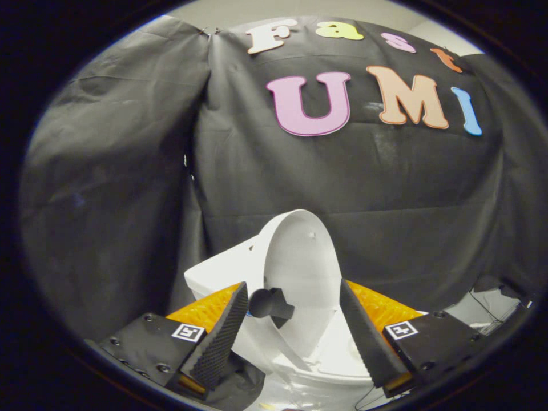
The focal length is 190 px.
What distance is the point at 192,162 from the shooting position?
0.703 metres

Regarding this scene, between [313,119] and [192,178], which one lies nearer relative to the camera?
[313,119]

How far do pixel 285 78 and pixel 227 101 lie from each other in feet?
0.852

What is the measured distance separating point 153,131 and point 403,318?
68.3cm

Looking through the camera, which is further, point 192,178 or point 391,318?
point 192,178

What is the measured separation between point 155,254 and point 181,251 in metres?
0.124

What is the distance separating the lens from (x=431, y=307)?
1.865 ft

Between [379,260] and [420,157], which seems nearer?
[420,157]

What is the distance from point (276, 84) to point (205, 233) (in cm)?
73.6

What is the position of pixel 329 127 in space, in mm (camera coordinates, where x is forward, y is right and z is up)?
(582, 183, 316)

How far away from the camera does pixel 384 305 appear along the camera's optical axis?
0.087m

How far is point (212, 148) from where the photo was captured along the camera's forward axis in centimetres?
69.5

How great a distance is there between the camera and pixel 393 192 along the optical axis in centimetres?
57.6

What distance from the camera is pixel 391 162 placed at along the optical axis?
1.818 ft

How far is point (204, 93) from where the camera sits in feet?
2.174

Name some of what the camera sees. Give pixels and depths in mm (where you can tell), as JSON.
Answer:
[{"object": "black cloth wall", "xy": [384, 182], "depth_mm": 579}, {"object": "white toilet", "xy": [247, 274]}]

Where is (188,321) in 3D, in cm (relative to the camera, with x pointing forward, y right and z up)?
(7.9, -5.3, -7.5)

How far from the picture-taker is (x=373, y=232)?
61.7 cm
